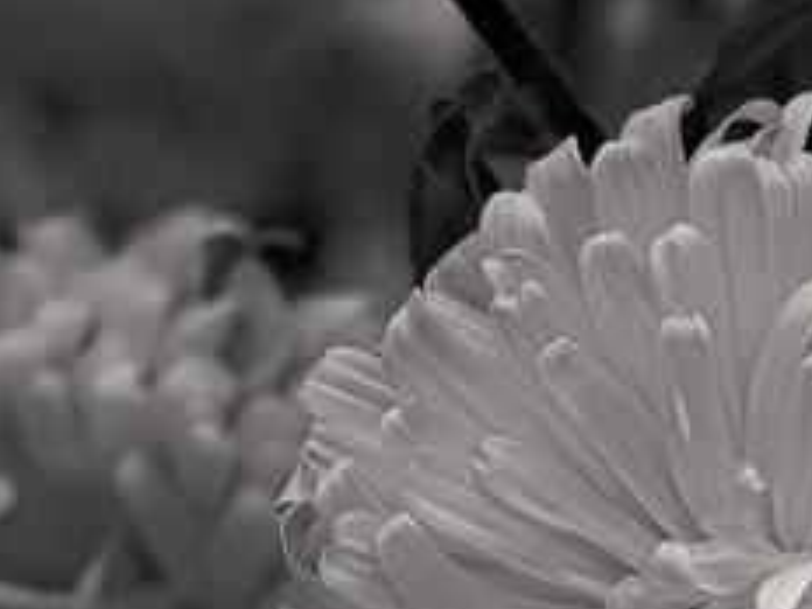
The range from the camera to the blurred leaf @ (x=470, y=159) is 309 millimeters.
